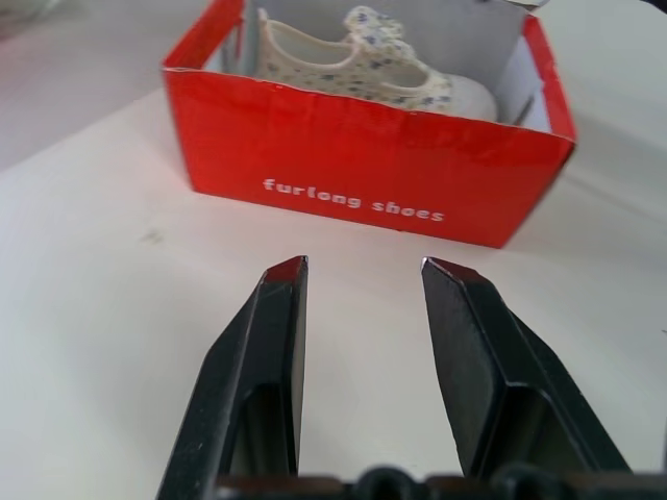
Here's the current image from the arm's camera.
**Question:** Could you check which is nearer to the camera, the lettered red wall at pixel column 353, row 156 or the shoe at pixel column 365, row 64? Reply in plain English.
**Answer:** The lettered red wall at pixel column 353, row 156 and the shoe at pixel column 365, row 64 differ in depth, and the closer of them is the lettered red wall.

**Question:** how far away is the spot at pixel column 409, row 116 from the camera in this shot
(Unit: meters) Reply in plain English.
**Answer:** The camera sees the spot at pixel column 409, row 116 at a depth of 0.188 m.

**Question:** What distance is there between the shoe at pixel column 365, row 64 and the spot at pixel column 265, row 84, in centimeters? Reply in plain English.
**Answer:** The direct distance between the shoe at pixel column 365, row 64 and the spot at pixel column 265, row 84 works out to 10.2 cm.

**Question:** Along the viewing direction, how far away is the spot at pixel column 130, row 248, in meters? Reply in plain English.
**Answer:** Measured from the camera, the spot at pixel column 130, row 248 is 0.223 m away.

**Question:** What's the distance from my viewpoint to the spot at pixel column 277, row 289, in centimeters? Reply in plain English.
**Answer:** The camera sees the spot at pixel column 277, row 289 at a depth of 7.6 cm.

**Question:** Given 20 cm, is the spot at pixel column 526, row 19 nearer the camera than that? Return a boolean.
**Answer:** False

